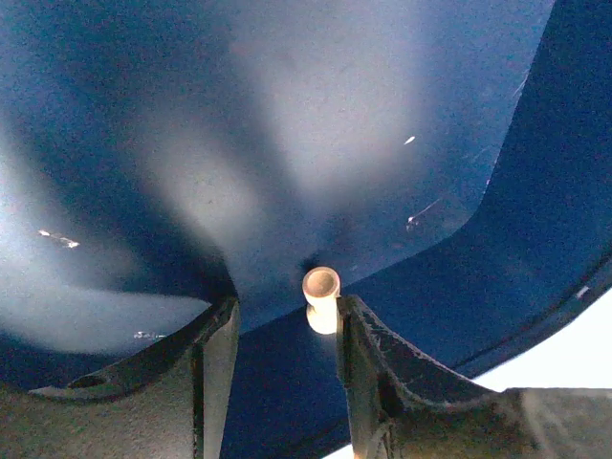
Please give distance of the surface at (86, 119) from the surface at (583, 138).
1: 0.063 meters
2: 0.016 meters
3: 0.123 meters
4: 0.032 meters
3
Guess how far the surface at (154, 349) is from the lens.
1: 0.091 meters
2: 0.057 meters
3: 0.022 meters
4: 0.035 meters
1
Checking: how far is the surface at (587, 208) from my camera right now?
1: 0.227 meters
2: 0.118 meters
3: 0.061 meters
2
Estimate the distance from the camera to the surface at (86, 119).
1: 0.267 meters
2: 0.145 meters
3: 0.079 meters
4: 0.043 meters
3
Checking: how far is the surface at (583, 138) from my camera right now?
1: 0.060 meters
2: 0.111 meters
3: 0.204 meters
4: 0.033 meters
2
